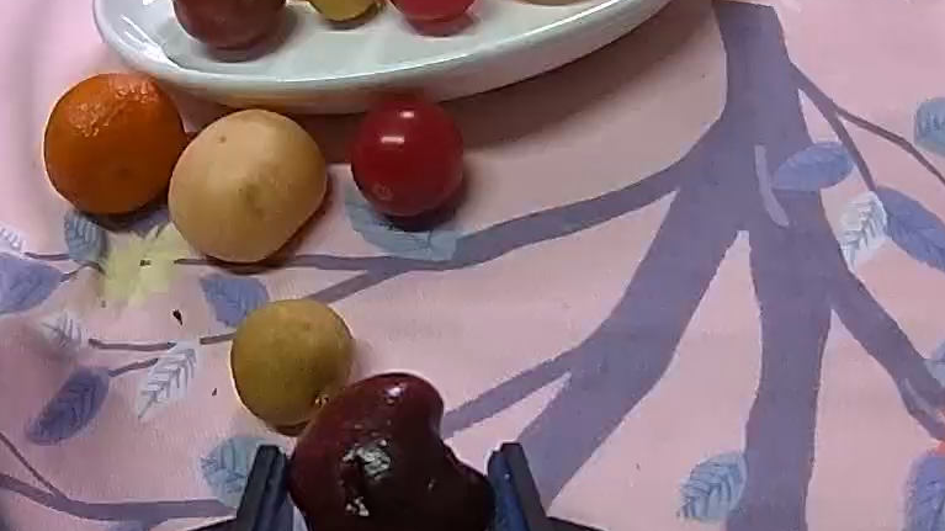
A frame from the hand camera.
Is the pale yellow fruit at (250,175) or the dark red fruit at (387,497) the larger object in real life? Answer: pale yellow fruit
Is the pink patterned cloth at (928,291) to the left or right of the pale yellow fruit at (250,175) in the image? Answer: right
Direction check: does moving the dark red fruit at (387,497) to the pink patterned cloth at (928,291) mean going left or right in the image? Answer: right
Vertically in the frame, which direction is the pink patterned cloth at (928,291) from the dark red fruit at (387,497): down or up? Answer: up
